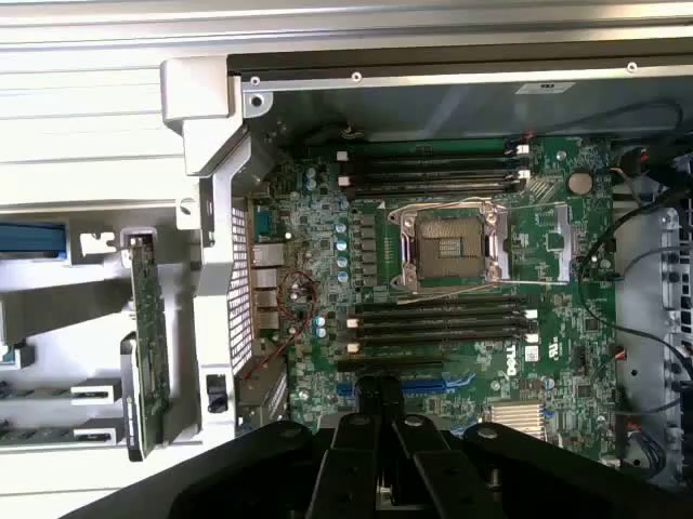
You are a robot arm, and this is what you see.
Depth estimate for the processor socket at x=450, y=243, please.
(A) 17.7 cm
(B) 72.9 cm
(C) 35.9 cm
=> C
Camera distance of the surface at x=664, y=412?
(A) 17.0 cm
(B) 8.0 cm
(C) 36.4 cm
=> C
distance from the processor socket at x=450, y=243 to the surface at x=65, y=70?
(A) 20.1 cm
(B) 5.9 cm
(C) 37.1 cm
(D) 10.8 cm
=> C
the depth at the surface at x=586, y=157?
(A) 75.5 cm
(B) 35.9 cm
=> B
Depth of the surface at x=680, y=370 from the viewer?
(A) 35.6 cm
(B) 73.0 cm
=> A
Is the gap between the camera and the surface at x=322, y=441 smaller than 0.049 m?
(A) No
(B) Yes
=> A
